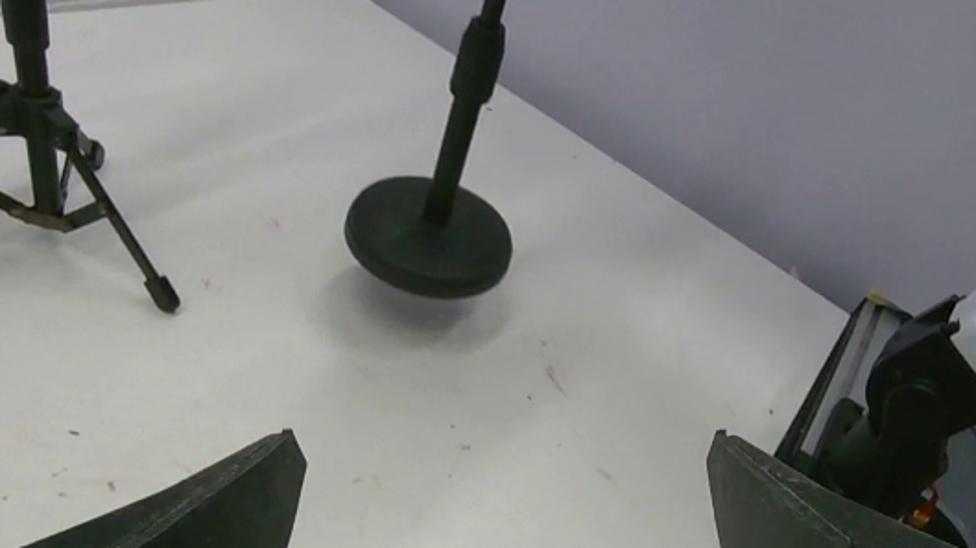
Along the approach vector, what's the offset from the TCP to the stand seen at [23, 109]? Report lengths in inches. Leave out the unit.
10.4
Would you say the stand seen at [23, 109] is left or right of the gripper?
left
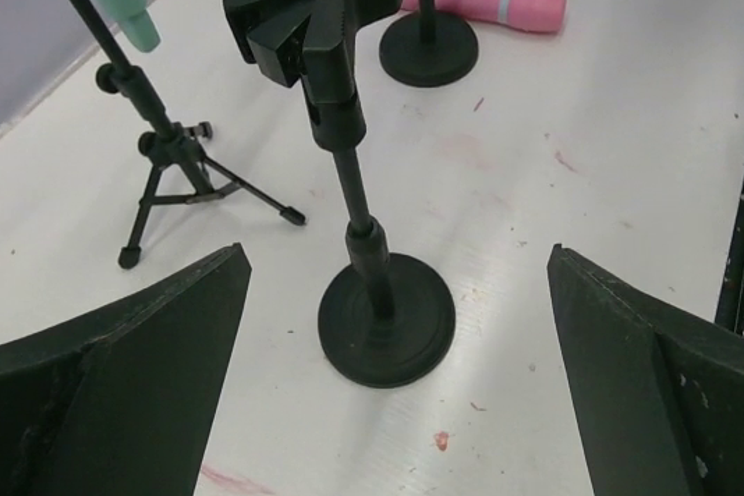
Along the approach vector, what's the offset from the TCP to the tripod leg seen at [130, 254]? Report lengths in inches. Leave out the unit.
7.1
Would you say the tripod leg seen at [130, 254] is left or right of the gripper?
left
